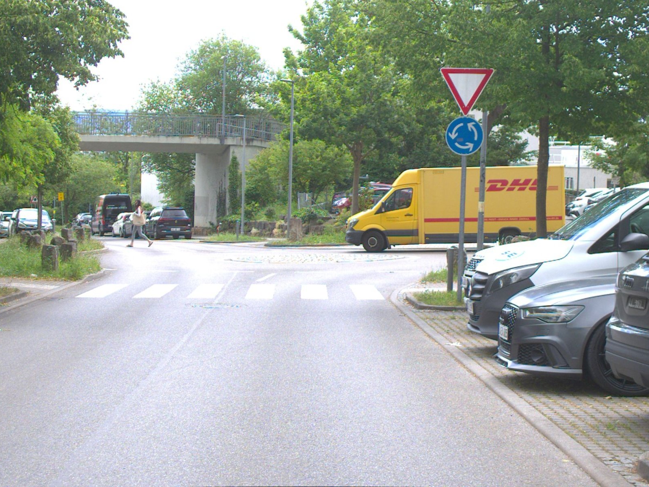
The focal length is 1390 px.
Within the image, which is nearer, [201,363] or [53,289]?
[201,363]

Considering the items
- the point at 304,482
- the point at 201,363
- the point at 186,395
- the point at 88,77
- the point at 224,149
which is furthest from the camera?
the point at 224,149

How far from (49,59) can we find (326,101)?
1328 inches

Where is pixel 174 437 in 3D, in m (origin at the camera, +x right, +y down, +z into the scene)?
(-1.04, 1.33, 9.56)

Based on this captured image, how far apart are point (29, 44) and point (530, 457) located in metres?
13.9

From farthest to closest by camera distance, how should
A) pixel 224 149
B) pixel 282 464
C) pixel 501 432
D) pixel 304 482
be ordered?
pixel 224 149 > pixel 501 432 > pixel 282 464 > pixel 304 482

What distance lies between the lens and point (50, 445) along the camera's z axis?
9.40 meters

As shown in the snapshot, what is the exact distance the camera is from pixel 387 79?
179ft

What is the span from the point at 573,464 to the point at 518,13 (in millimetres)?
15265

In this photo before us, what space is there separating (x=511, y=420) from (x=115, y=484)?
3526 millimetres

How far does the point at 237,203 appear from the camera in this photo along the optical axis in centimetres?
7793

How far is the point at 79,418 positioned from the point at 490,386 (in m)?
3.86

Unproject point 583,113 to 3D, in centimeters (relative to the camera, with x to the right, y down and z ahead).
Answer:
(425, -212, 2289)

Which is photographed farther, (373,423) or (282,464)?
(373,423)

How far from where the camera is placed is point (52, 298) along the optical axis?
23.7 meters

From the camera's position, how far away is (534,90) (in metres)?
21.7

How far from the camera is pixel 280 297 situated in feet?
80.9

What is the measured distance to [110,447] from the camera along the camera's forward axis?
921 centimetres

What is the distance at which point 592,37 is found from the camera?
847 inches

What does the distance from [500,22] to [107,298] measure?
8.12 meters

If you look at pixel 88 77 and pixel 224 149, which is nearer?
pixel 88 77

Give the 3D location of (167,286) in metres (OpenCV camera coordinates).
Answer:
(-3.13, 0.85, 27.72)

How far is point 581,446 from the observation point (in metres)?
9.10
